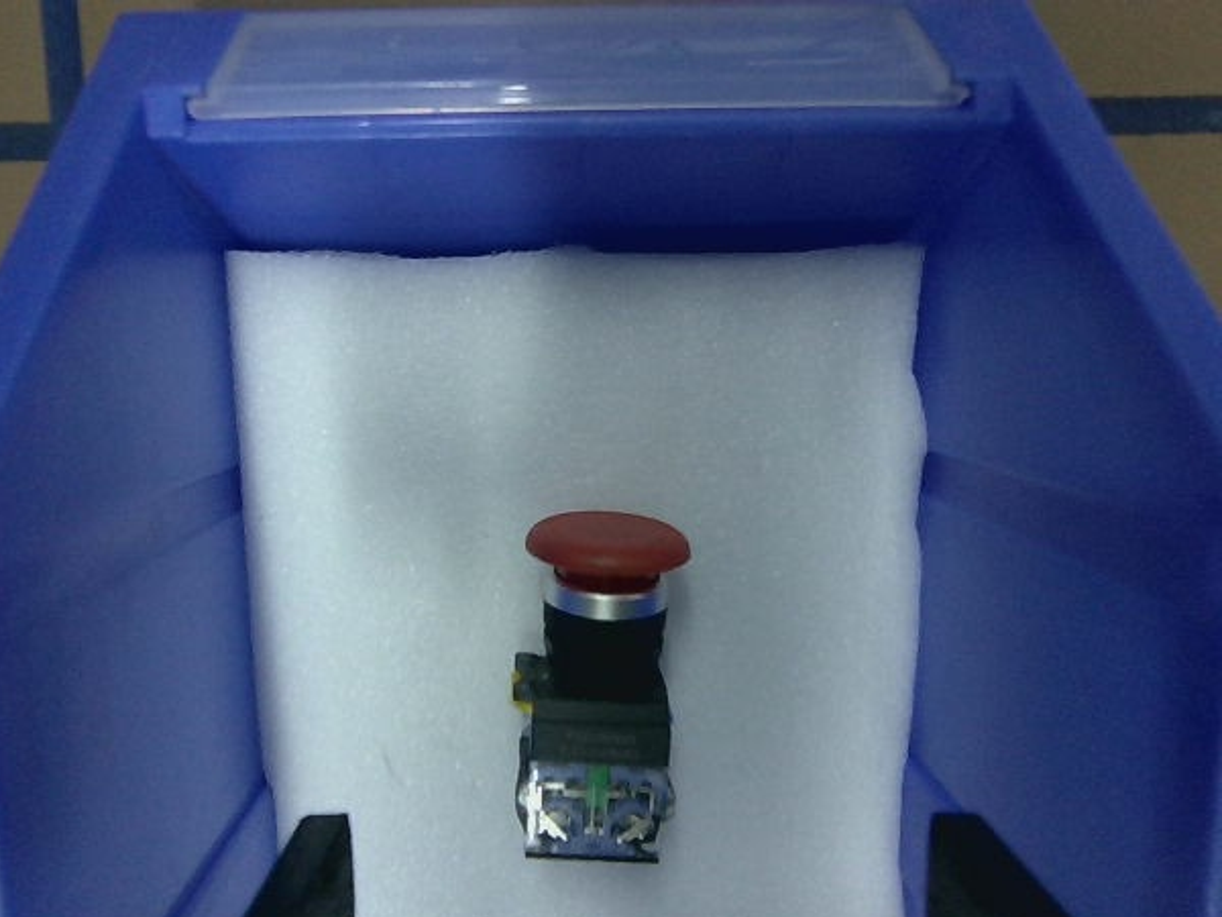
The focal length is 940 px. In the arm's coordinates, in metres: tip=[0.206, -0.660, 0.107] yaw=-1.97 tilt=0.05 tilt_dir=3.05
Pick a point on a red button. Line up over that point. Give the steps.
Red button: pixel (599, 551)
Going straight down, the gripper lands at: (627, 714)
Error right in the image: about -0.006 m
Error up in the image: about 0.038 m
Image right, in the arm's axes = (cos(yaw), sin(yaw)) = (cos(-1.97), sin(-1.97)) = (-0.389, -0.921)
Image up, in the arm's axes = (-sin(yaw), cos(yaw)) = (0.921, -0.389)
Move = error right * image right + error up * image up = -0.006 * (-0.389, -0.921) + 0.038 * (0.921, -0.389) = (0.037, -0.009) m
Target = tip + move = (0.206, -0.660) + (0.037, -0.009) = (0.243, -0.669) m
Distance to move = sqrt(0.037^2 + (-0.009)^2) = 0.038 m
Lined up already (within 0.02 m)? 0.038 >= 0.02, so no
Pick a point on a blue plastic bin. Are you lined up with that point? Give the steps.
Blue plastic bin: pixel (96, 824)
Going straight down, the gripper lands at: (627, 714)
Error right in the image: about -0.100 m
Error up in the image: about -0.003 m
Image right, in the arm's axes = (cos(yaw), sin(yaw)) = (cos(-1.97), sin(-1.97)) = (-0.389, -0.921)
Image up, in the arm's axes = (-sin(yaw), cos(yaw)) = (0.921, -0.389)
Move = error right * image right + error up * image up = -0.100 * (-0.389, -0.921) + (-0.003) * (0.921, -0.389) = (0.036, 0.093) m
Target = tip + move = (0.206, -0.660) + (0.036, 0.093) = (0.242, -0.567) m
Distance to move = sqrt(0.036^2 + 0.093^2) = 0.100 m
Lined up (within 0.02 m)? 0.100 >= 0.02, so no
